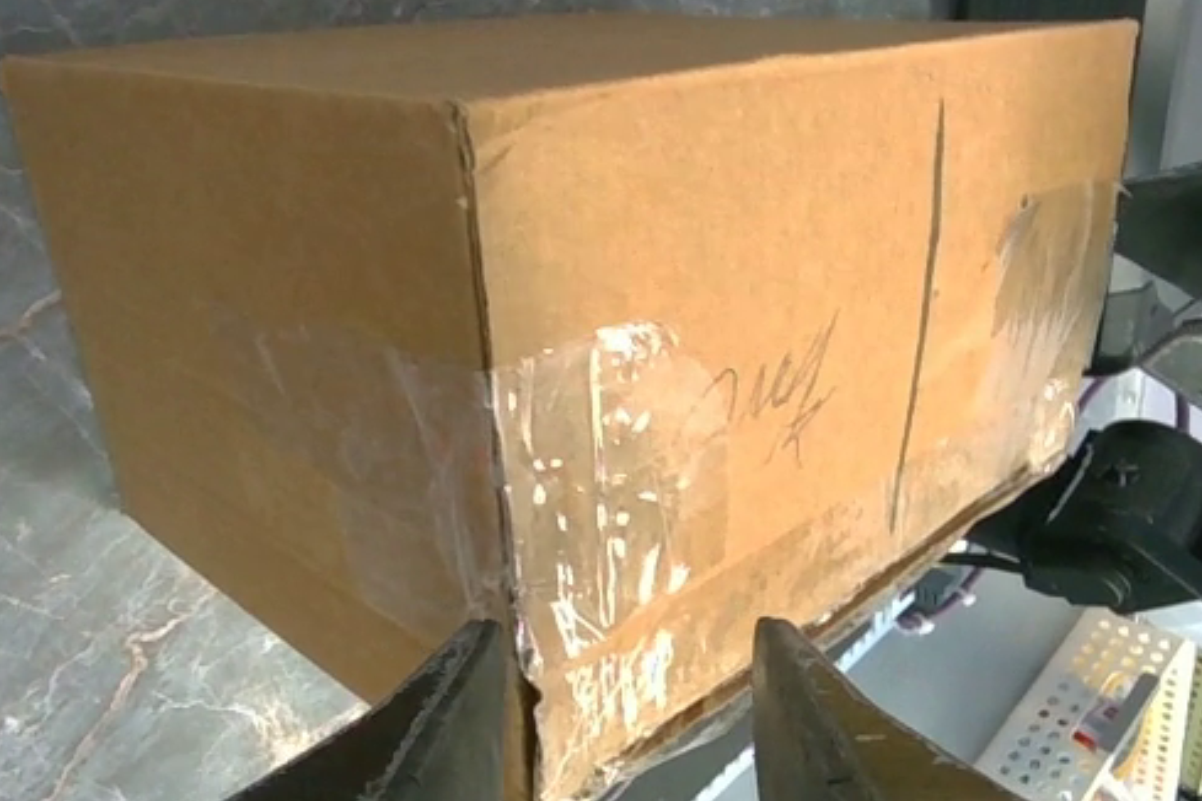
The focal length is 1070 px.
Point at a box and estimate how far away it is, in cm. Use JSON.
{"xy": [581, 310], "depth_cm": 14.2}
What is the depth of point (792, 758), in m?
0.100
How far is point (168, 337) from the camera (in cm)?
20.4
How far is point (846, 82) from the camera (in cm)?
16.9
